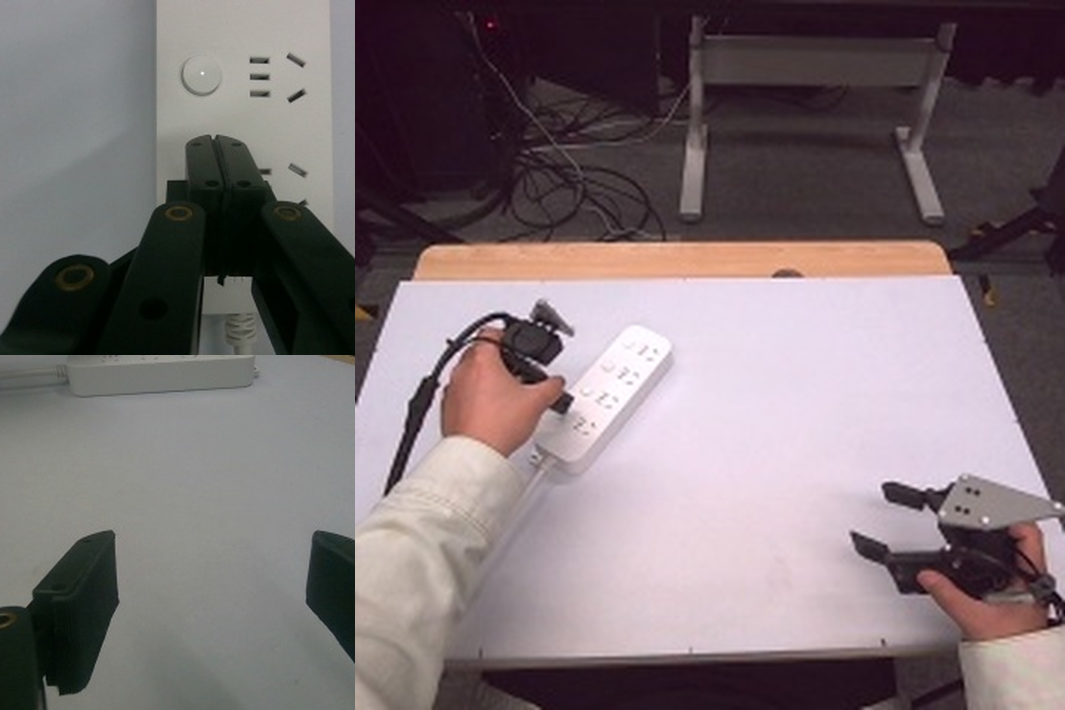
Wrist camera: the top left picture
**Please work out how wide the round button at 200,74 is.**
0.015 m

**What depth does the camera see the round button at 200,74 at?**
0.120 m

